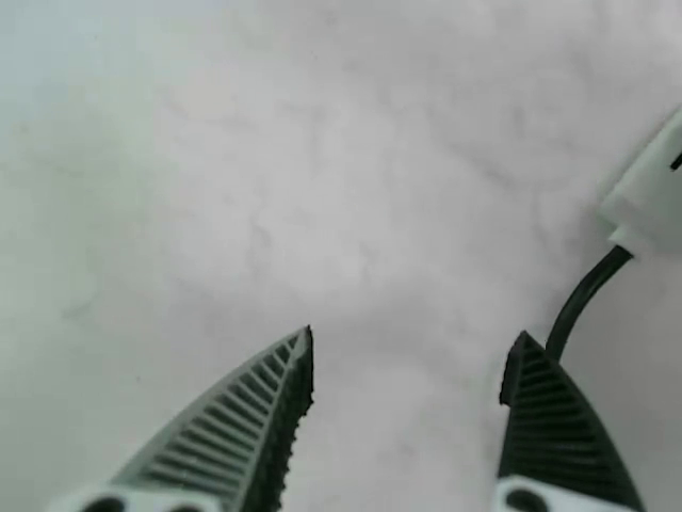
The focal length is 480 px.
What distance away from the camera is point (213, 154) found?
0.169 meters

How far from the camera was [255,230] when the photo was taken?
0.543 feet

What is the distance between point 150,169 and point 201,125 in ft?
0.079

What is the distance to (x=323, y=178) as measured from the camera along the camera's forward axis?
162 mm

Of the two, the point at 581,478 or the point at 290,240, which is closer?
the point at 581,478

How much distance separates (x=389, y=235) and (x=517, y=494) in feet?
0.311

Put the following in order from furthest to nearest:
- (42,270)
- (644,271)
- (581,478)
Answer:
(42,270), (644,271), (581,478)

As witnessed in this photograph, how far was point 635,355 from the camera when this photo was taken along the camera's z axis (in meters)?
0.146

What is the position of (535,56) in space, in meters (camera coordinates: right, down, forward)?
(0.061, -0.064, 0.153)

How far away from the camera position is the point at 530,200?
0.500 feet

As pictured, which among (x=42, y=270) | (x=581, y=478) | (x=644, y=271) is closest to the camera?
(x=581, y=478)

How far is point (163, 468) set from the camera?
0.271 feet

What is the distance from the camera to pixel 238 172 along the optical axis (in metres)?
0.167

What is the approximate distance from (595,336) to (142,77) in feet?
0.576

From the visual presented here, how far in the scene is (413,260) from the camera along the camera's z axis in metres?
0.157

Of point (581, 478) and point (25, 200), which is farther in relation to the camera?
point (25, 200)

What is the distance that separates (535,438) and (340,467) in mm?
86

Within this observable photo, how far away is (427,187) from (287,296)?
5.9 centimetres

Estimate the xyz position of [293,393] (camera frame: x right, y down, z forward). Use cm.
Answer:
(-1.1, 3.0, 10.7)

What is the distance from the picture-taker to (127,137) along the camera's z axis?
17.4 centimetres

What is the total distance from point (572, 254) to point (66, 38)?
194mm

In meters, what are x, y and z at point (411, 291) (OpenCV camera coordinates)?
(0.023, 0.011, 0.157)
